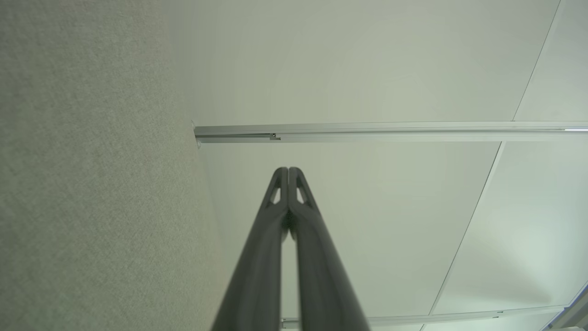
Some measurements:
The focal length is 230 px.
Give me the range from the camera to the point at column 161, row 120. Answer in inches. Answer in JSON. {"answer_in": 10.7}
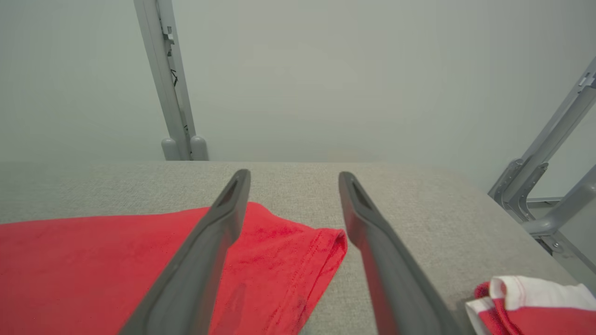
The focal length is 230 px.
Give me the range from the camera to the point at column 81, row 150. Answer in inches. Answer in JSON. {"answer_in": 23.5}
